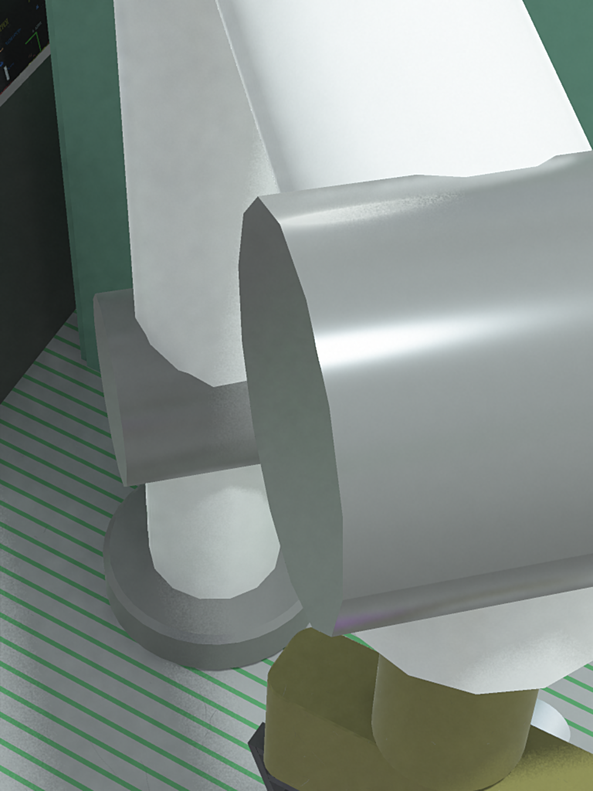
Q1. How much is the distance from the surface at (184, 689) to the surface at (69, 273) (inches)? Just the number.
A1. 12.4

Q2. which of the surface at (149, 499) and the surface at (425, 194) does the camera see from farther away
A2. surface at (149, 499)

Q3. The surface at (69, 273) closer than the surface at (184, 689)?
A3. No.

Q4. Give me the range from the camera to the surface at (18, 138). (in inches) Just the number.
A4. 36.9

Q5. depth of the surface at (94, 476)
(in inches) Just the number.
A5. 39.7

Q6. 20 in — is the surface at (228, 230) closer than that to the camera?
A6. No.

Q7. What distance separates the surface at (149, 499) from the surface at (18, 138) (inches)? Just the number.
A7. 9.3

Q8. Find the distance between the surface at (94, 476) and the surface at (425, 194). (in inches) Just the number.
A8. 27.2

